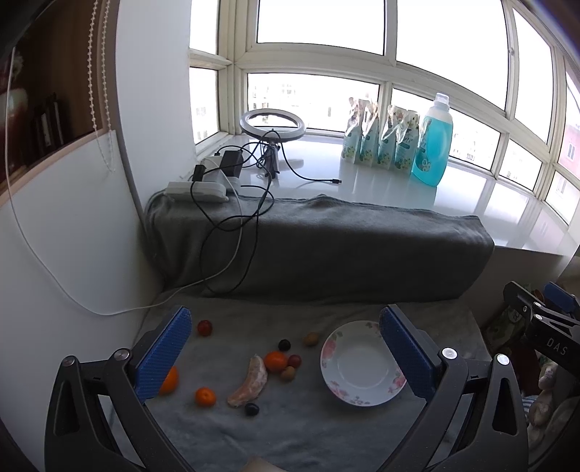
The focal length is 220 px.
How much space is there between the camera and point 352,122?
0.63 m

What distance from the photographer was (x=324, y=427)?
27.2 centimetres

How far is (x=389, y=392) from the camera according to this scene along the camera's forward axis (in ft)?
0.97

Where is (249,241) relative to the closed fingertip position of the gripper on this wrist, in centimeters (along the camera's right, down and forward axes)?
(-6.7, -3.4, 28.3)

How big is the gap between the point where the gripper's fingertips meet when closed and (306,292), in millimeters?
376

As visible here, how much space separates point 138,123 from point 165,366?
1.503 feet

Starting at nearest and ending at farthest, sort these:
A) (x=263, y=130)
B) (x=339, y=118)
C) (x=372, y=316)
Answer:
(x=372, y=316) < (x=263, y=130) < (x=339, y=118)

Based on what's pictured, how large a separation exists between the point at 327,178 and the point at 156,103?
0.47m

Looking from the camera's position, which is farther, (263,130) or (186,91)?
(263,130)

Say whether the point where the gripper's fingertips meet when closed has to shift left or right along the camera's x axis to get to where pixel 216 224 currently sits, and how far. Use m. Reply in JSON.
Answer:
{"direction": "left", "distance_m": 0.127}

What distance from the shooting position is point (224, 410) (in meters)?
0.29

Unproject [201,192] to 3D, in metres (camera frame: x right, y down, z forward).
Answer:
(-0.162, -0.092, 0.398)

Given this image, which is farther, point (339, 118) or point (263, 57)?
point (339, 118)

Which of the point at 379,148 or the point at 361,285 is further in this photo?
the point at 379,148

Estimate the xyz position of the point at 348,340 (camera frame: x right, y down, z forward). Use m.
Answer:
(0.124, 0.197, 0.399)

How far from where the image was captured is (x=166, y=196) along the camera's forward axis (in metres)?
0.42

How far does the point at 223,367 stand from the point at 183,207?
325 mm

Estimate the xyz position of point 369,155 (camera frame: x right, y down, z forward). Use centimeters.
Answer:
(27.9, -28.1, 66.3)

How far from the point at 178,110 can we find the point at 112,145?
0.829 feet

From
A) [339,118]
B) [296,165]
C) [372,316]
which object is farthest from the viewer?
[339,118]

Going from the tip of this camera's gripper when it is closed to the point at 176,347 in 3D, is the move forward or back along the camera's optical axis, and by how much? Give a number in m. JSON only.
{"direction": "back", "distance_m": 0.040}

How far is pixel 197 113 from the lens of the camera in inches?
27.72

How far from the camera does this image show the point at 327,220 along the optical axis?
39.5 cm

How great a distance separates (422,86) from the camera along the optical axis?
71.4 cm

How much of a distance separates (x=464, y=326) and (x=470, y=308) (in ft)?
0.23

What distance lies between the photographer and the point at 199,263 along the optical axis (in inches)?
18.22

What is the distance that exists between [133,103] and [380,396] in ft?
2.35
